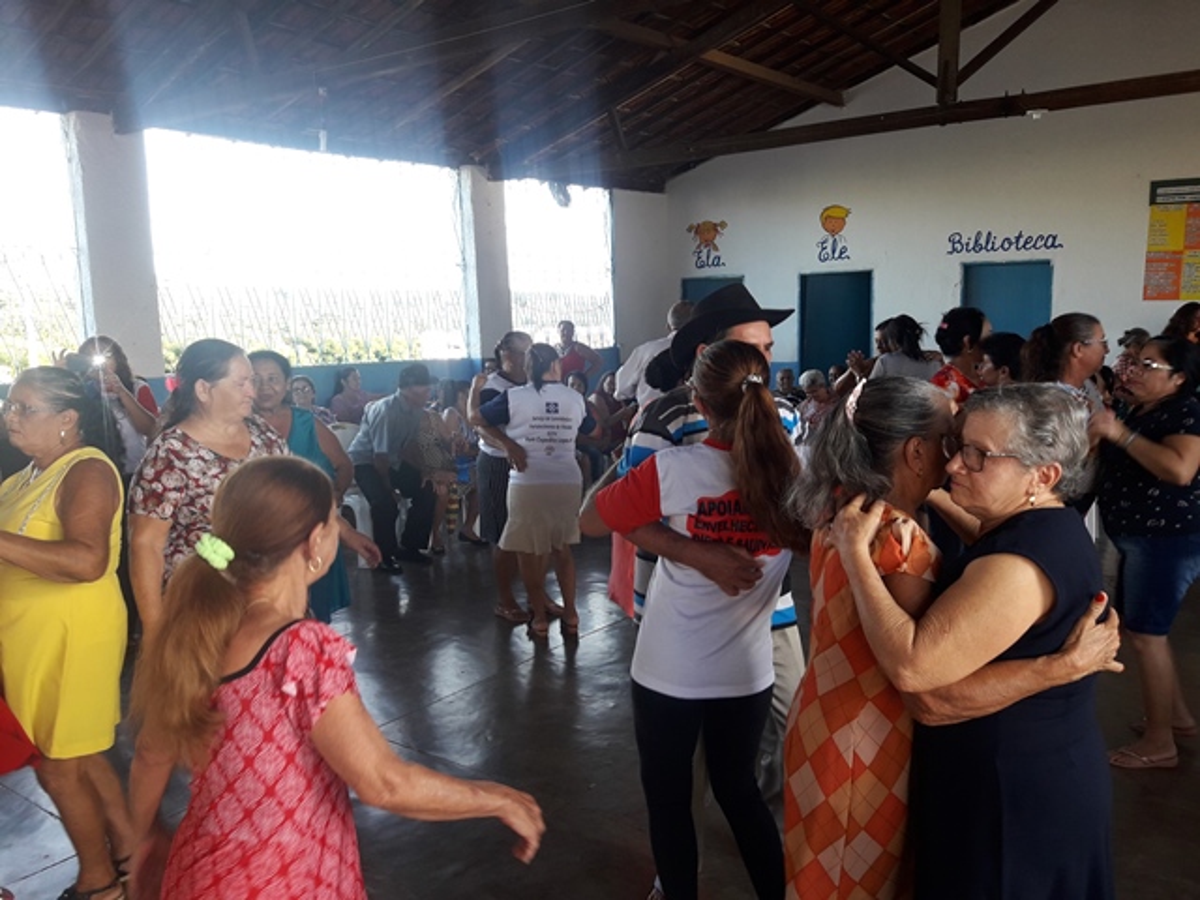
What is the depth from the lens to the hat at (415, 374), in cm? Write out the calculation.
Opposite edges: (397, 381), (434, 381)
Actual size across the view ≈ 24.0 cm
Apparent size = 434 − 397 = 37 px
Focal length ≈ 970 px
Depth = focal length × actual size ÷ apparent size = 970 × 24.0 ÷ 37 = 629.2 cm
